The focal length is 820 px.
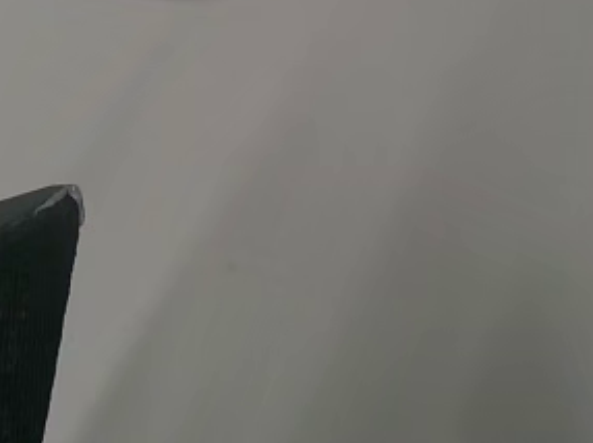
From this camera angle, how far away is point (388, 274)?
0.595ft

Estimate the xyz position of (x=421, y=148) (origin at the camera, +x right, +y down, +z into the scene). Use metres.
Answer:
(0.029, -0.018, 0.192)

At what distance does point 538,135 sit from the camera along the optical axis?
0.614ft

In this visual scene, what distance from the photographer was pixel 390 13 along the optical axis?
0.210m

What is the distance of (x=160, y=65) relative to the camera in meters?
0.216

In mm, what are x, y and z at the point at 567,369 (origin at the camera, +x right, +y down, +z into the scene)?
(51, 28, 158)

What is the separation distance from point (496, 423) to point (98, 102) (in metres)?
0.127

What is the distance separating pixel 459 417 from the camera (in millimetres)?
163

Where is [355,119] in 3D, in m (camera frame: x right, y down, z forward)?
(0.014, -0.025, 0.199)

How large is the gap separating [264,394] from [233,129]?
67 millimetres

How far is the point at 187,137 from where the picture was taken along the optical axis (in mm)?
206

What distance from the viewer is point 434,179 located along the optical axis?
0.188 metres

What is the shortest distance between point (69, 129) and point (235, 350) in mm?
77

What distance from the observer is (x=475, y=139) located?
19.0 centimetres

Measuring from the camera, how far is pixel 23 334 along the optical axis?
0.274 feet

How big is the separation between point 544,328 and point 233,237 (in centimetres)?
7.2
